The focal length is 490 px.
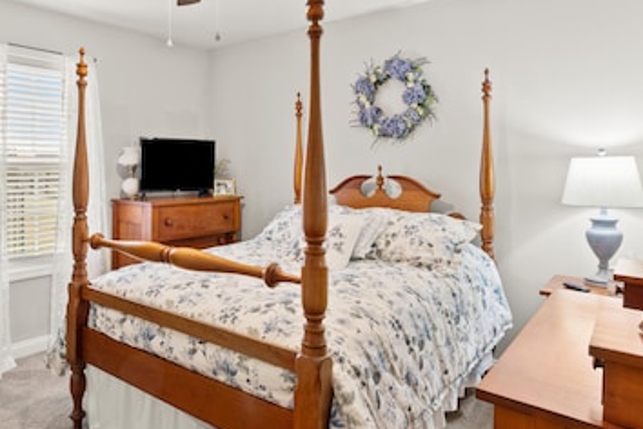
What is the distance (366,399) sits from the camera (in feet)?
6.06

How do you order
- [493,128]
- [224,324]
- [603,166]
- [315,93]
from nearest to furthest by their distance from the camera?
[315,93], [224,324], [603,166], [493,128]

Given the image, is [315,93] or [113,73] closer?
[315,93]

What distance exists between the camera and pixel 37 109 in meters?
3.34

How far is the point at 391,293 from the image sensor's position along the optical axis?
8.21 ft

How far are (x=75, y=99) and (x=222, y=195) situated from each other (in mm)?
1571

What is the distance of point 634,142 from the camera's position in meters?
3.33

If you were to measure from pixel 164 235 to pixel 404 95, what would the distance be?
2.19 metres

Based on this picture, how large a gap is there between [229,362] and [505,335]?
2.44 metres

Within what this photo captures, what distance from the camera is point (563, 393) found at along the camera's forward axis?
143 cm

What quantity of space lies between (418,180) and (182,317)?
2437 millimetres

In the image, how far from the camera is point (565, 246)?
11.7 ft

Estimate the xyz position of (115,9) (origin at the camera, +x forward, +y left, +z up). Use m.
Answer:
(3.44, 1.59, 1.58)

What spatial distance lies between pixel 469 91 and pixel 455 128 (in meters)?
0.27

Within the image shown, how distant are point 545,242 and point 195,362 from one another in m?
2.54

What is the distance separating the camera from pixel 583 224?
139 inches

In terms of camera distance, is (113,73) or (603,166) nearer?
(603,166)

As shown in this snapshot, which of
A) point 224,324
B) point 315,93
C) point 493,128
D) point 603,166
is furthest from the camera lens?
point 493,128

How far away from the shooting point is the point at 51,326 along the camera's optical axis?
3629 mm

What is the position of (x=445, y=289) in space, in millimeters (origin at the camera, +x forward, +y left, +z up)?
(2873, -616, -383)

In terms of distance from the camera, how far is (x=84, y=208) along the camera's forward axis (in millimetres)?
2444

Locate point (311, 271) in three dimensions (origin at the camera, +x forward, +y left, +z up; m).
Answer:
(1.67, 0.05, -0.18)
